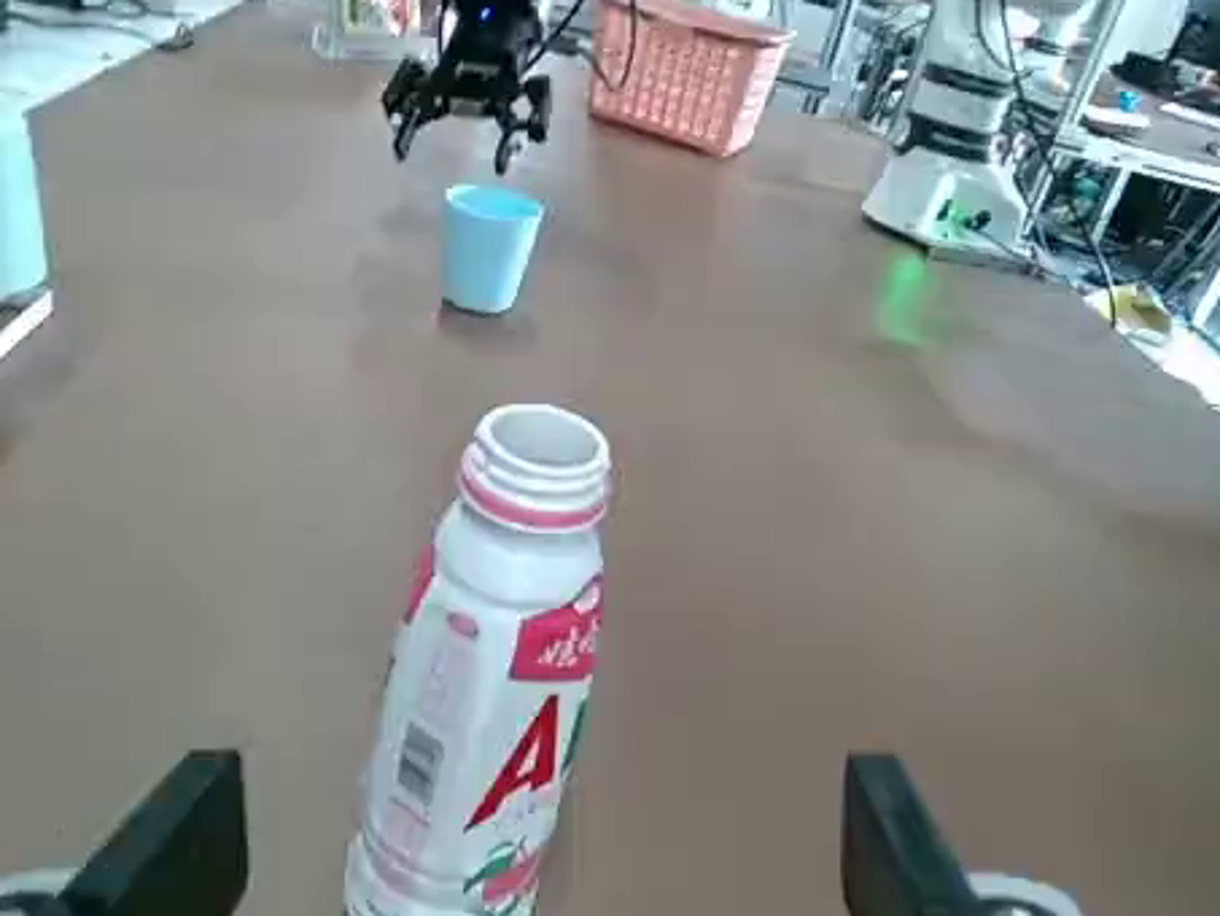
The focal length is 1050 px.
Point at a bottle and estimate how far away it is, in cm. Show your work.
Location: (491, 699)
Edge pixels: (388, 668), (584, 717)
Size in the image = √((584 − 388)² + (717 − 668)²) = 202 px
Real size ≈ 5.9 cm
Distance from the camera = focal length × real size / size in the image = 1050 × 5.9 / 202 = 30.7 cm
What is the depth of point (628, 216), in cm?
114.1
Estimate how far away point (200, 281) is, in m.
0.763
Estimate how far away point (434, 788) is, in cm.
30.6
